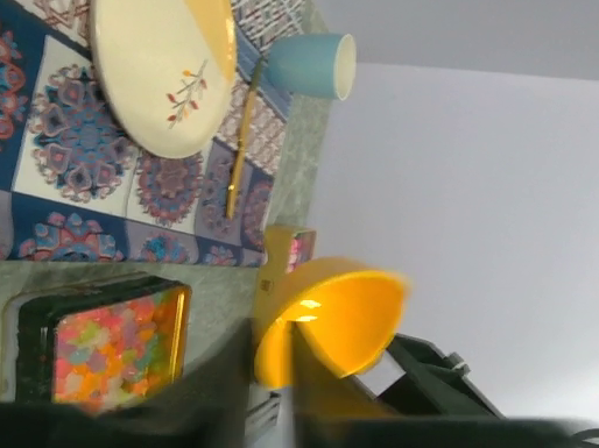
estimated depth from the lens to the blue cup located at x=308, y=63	588 millimetres
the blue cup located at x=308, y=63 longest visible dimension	121 millimetres
